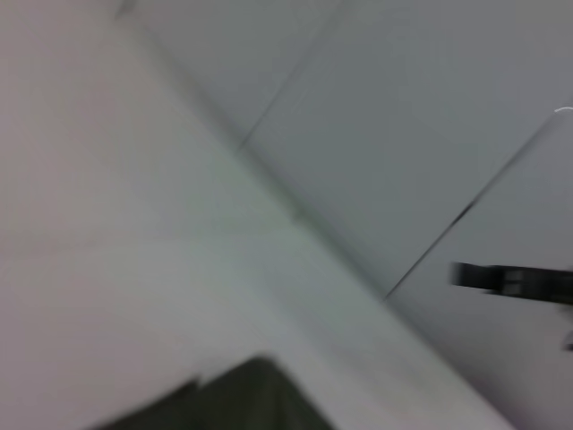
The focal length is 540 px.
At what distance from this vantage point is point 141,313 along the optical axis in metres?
0.50

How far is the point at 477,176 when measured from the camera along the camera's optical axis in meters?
0.82

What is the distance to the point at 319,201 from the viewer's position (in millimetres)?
936

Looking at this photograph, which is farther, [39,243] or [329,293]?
[329,293]

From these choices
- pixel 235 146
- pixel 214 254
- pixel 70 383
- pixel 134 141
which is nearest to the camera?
pixel 70 383

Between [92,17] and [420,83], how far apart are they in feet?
2.31

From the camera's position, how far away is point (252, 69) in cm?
97.0

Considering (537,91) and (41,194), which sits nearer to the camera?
(41,194)

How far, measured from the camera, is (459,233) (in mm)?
838

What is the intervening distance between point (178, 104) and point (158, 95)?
40mm

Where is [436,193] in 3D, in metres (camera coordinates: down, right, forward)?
(-0.038, 0.241, 0.848)

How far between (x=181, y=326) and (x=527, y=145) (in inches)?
22.08

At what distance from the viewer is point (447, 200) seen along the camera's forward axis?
84.2 centimetres

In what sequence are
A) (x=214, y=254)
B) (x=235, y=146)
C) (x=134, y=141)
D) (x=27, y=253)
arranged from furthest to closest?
(x=235, y=146), (x=134, y=141), (x=214, y=254), (x=27, y=253)

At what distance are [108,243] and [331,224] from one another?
0.46 metres

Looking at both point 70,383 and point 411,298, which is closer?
point 70,383

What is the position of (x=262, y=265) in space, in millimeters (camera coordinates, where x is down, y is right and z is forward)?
(64, -24, 735)

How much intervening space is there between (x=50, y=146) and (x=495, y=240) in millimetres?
624

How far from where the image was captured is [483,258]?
82.6cm

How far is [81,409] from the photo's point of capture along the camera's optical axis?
0.38m

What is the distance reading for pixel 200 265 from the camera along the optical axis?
631mm

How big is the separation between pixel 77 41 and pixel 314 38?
422 mm

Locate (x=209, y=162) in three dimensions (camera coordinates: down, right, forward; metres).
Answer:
(-0.096, -0.123, 0.933)
